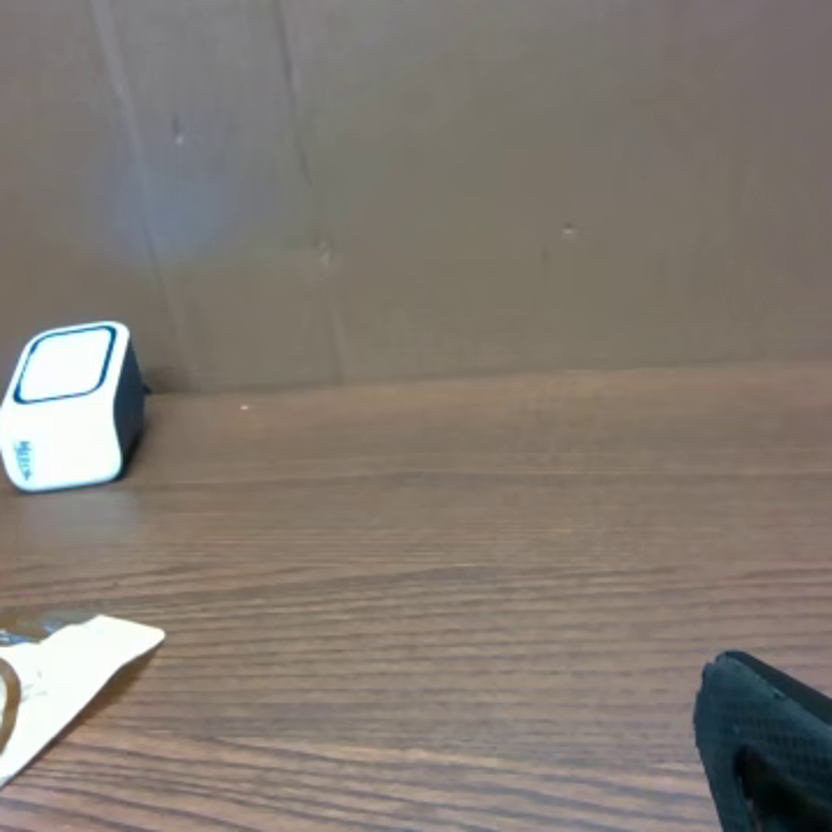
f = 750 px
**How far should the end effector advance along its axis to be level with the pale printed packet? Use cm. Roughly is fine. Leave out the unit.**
23

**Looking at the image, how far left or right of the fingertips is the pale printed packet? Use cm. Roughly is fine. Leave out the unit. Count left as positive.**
16

